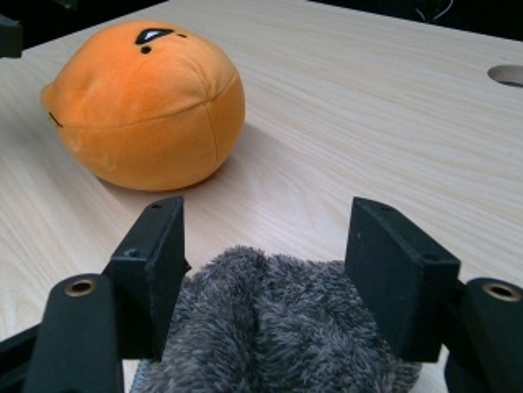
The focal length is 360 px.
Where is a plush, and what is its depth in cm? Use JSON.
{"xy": [147, 105], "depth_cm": 20.2}
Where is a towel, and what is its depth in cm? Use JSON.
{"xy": [270, 326], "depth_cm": 13.5}
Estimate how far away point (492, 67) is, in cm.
35.5
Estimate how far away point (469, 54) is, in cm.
38.0
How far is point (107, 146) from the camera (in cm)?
21.4
